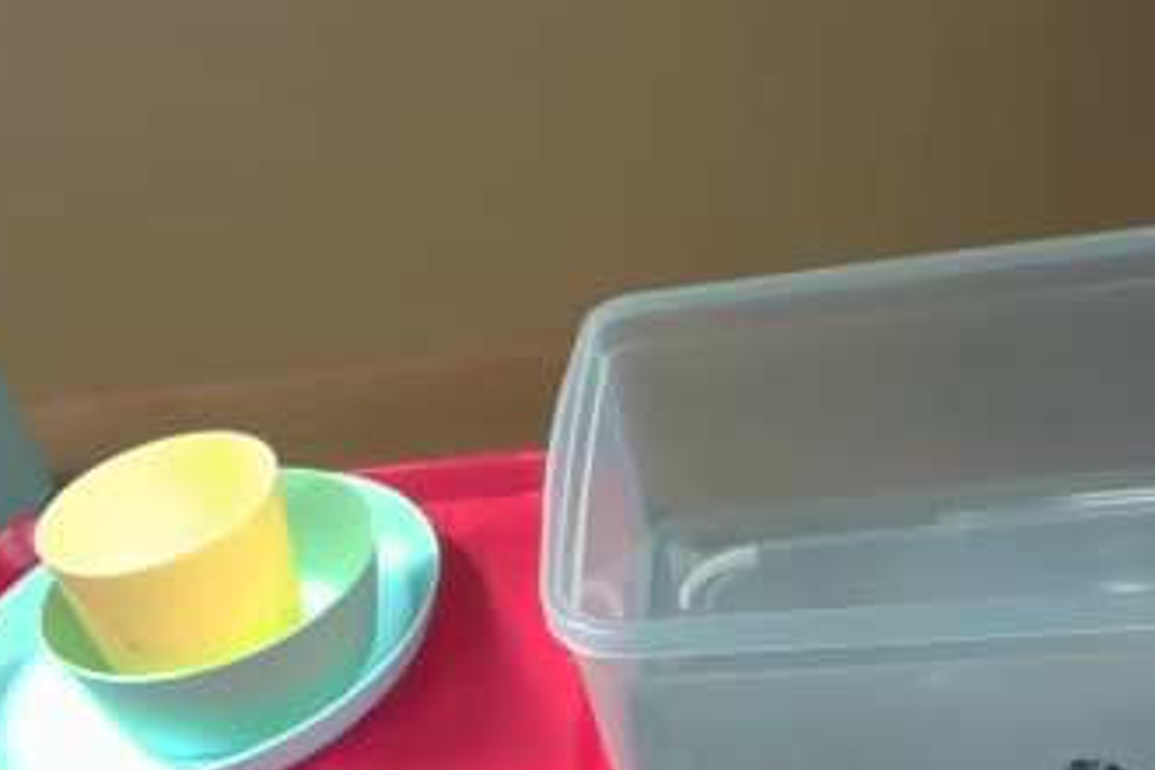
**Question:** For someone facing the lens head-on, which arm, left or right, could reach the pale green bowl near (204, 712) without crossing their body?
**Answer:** right

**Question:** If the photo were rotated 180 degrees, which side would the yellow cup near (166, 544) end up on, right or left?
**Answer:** right

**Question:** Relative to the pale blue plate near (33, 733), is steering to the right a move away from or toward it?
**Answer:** away from

